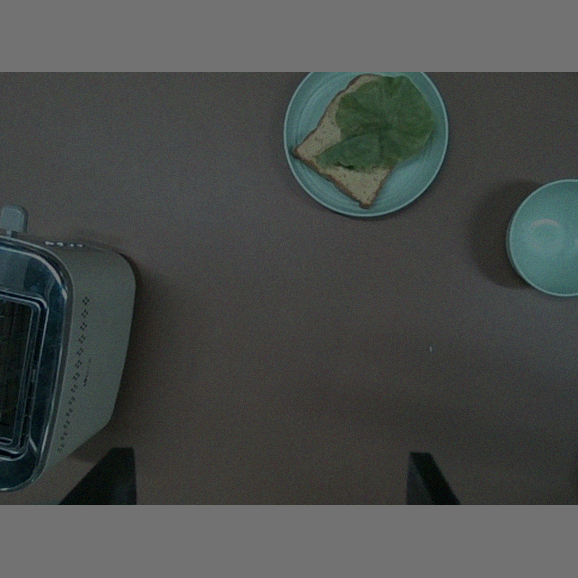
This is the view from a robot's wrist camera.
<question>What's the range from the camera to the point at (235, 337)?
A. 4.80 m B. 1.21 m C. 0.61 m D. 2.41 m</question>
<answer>C</answer>
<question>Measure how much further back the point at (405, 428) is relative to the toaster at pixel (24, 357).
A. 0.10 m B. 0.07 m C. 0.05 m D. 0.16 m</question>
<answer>D</answer>
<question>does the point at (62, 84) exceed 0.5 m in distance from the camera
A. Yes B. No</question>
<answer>A</answer>
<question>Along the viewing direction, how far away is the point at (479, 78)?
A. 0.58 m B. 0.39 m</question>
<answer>A</answer>
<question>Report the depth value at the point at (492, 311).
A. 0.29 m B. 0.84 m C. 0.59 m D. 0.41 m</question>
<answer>C</answer>
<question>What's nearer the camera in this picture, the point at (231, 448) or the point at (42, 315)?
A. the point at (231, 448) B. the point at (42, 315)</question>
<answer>B</answer>
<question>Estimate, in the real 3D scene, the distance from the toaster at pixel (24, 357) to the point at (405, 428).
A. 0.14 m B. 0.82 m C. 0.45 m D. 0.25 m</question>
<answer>C</answer>
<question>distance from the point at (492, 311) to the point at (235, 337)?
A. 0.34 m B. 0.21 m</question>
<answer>A</answer>
